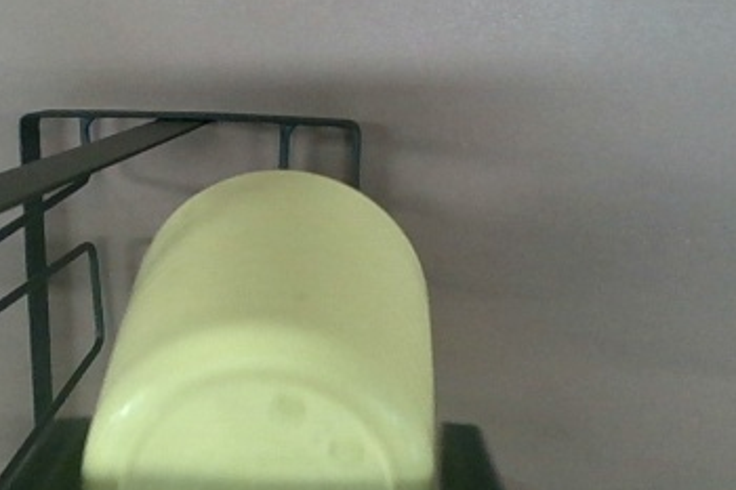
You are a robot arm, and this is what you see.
wrist frame vert delta from the tool axis to the yellow cup at pixel (259, 413): 22mm up.
